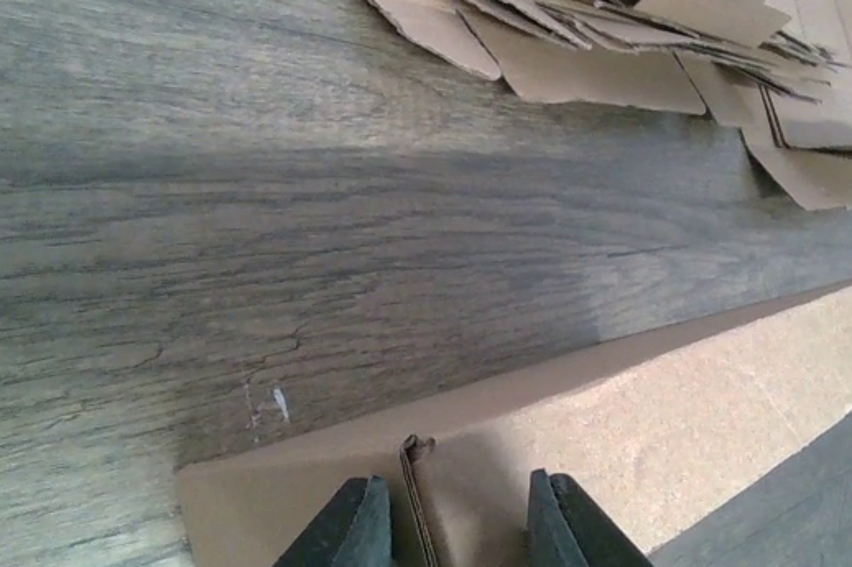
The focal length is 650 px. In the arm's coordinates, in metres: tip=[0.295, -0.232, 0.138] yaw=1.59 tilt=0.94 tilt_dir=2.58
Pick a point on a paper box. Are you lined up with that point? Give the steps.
Paper box: at (670, 419)
Where the gripper would land, going straight down: (459, 513)
Error right in the picture ≈ 0.047 m
Error up in the picture ≈ 0.015 m
Picture right, in the arm's axes = (cos(yaw), sin(yaw)) = (cos(1.59), sin(1.59)) = (-0.019, 1.000)
Picture up, in the arm's axes = (-sin(yaw), cos(yaw)) = (-1.000, -0.019)
Move = error right × picture right + error up × picture up = 0.047 × (-0.019, 1.000) + 0.015 × (-1.000, -0.019) = (-0.016, 0.047) m
Goal = tip + move = (0.295, -0.232) + (-0.016, 0.047) = (0.279, -0.185) m
Distance to move = √((-0.016)² + 0.047²) = 0.050 m
Lined up (within 0.02 m)? 0.050 ≥ 0.02, so no
